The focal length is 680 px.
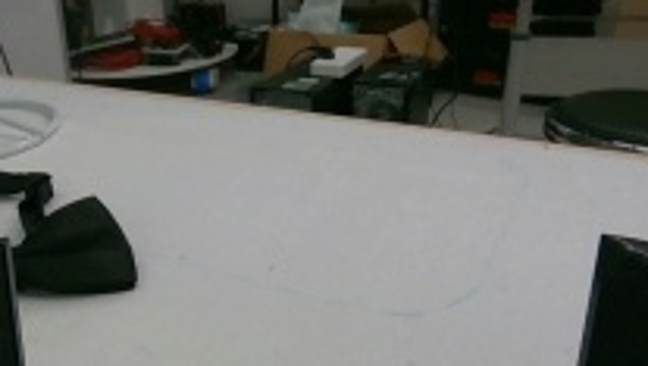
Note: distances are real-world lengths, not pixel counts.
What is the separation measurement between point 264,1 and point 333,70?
6.546 feet

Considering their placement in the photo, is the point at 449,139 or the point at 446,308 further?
the point at 449,139

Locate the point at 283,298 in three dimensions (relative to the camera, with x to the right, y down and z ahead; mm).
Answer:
(-15, 43, 248)

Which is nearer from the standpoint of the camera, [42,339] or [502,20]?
[42,339]

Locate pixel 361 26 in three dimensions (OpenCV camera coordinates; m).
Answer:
(0.143, -0.649, 2.970)

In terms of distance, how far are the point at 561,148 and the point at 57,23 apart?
2.65 metres

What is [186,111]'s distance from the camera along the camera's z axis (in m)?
0.47

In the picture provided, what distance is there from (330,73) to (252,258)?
61.14 inches

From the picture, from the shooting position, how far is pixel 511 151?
0.40 meters

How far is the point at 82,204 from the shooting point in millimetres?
267

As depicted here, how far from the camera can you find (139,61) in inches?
122.96

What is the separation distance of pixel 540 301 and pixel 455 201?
8.8 centimetres

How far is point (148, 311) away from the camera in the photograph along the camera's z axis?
0.779ft

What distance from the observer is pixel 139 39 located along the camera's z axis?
10.294ft

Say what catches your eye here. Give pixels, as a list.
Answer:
- bow tie (26,248)

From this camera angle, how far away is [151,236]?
294mm

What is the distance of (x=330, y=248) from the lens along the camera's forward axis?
0.29 m

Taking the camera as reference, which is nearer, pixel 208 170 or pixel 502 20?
pixel 208 170
